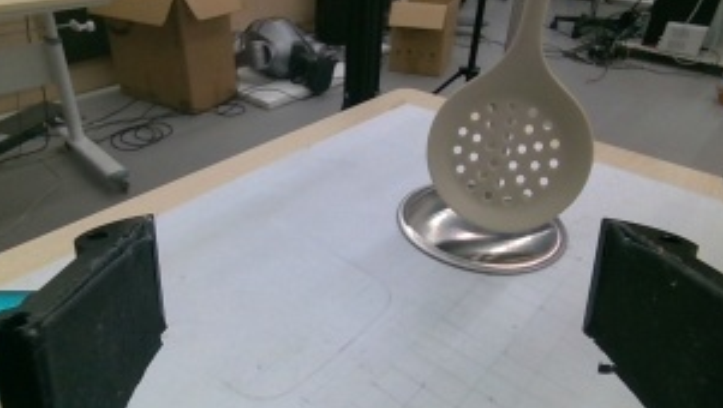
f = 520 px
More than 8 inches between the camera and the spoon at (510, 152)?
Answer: Yep.
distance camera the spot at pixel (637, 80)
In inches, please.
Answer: 119.5 inches.
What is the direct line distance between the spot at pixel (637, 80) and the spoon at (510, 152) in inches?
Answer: 120.2 inches.
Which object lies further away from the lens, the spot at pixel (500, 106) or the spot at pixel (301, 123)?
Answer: The spot at pixel (301, 123).
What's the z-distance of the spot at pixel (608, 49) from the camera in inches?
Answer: 133.5 inches.
